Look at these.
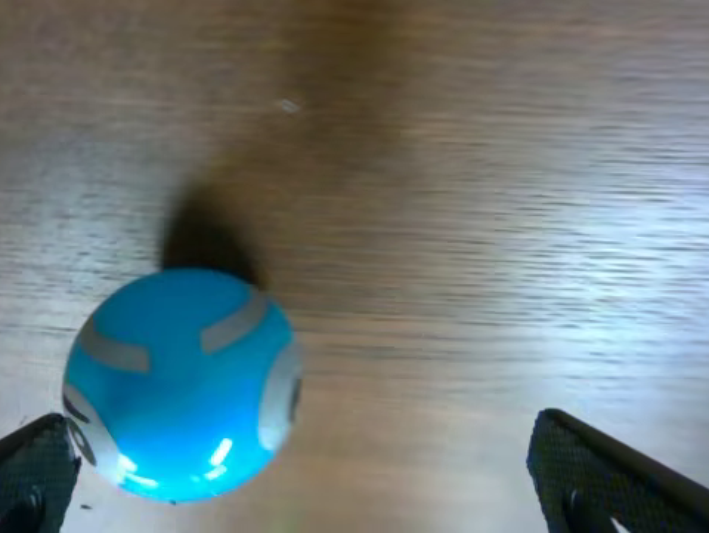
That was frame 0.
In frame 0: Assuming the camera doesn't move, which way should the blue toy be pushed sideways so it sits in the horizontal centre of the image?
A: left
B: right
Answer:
B
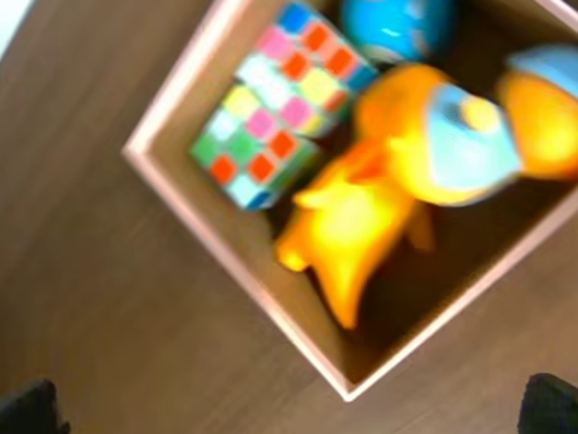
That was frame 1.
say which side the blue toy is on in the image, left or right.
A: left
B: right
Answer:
B
